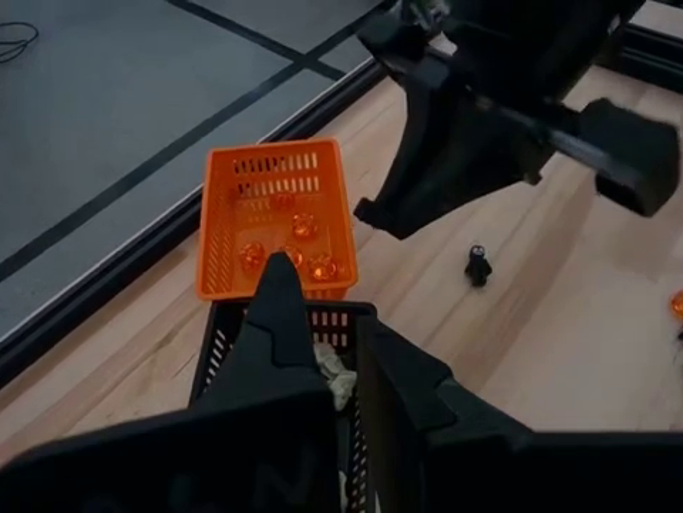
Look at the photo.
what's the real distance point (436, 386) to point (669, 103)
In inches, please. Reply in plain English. About 23.5 inches, straight-line.
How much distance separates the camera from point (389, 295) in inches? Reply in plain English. 15.0 inches from the camera.
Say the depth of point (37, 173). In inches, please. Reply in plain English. Looks like 67.2 inches.
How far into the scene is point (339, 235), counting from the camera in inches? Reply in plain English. Point (339, 235) sits about 14.6 inches away.
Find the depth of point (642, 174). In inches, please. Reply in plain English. 6.7 inches or so.
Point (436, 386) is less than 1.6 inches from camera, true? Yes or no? No.
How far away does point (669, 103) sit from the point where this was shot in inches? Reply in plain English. It's about 20.4 inches away.
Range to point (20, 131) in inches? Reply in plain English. I'd estimate 72.7 inches.
